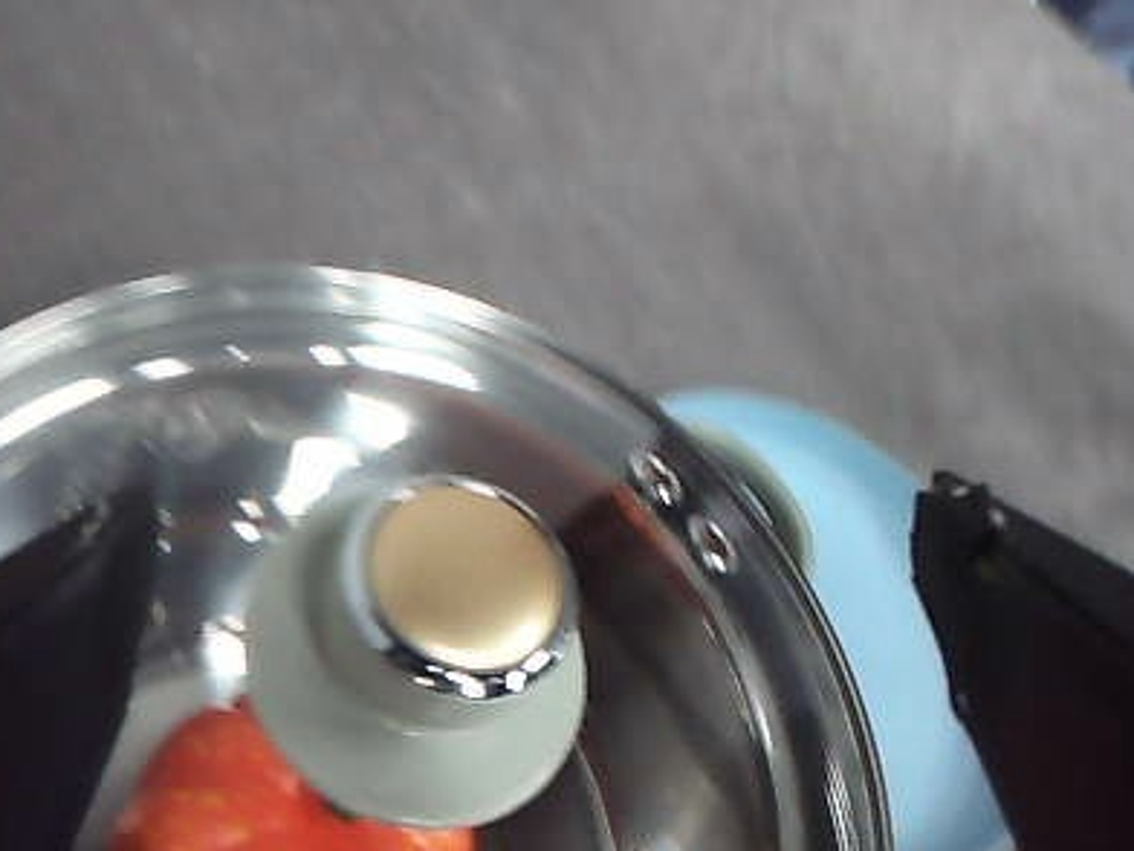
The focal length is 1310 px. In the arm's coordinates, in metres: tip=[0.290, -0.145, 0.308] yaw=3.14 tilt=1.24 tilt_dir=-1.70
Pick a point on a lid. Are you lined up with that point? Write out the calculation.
Lid: at (435, 635)
Where the gripper would land if it went straight down: below the image
Offset right in the image ≈ 0.016 m
Offset up in the image ≈ 0.060 m
Image right, in the arm's axes = (cos(yaw), sin(yaw)) = (cos(3.14), sin(3.14)) = (-1.000, 0.002)
Image up, in the arm's axes = (-sin(yaw), cos(yaw)) = (-0.002, -1.000)
Move = offset right × image right + offset up × image up = 0.016 × (-1.000, 0.002) + 0.060 × (-0.002, -1.000) = (-0.016, -0.060) m
Target = tip + move = (0.290, -0.145) + (-0.016, -0.060) = (0.274, -0.205) m
Length of the move = √((-0.016)² + (-0.060)²) = 0.062 m
Lined up (within 0.02 m)? 0.062 ≥ 0.02, so no
